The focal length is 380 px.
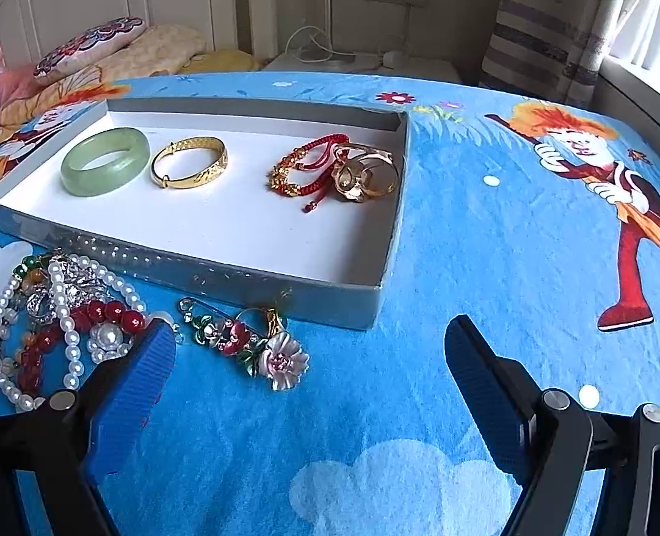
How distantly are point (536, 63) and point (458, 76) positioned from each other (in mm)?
282

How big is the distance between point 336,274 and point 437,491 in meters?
0.115

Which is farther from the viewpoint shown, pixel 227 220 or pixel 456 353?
pixel 227 220

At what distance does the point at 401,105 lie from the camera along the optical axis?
34.2 cm

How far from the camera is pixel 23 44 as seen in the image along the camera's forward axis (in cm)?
98.3

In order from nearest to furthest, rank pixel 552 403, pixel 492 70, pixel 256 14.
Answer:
pixel 552 403 < pixel 492 70 < pixel 256 14

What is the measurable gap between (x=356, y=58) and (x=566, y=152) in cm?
77.1

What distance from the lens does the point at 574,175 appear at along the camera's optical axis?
266 millimetres

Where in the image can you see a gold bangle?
(189, 163)

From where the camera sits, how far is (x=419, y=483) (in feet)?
0.406

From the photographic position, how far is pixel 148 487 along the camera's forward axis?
0.384 feet

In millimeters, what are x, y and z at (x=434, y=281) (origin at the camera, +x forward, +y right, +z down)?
(192, 54, 8)

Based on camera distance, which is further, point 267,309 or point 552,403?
point 267,309

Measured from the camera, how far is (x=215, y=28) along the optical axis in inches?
37.10

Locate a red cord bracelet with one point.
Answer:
[307,169]

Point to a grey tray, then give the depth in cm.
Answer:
[249, 276], 15.6 cm

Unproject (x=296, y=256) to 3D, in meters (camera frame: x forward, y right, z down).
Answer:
(0.200, -0.018, -0.006)

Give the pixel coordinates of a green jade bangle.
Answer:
(105, 160)

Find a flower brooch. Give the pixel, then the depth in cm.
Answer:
(249, 340), 15.5 cm

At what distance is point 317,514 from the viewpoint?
4.56 inches

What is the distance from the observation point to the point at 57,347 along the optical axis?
6.01 inches

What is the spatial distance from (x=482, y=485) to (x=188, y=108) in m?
0.334
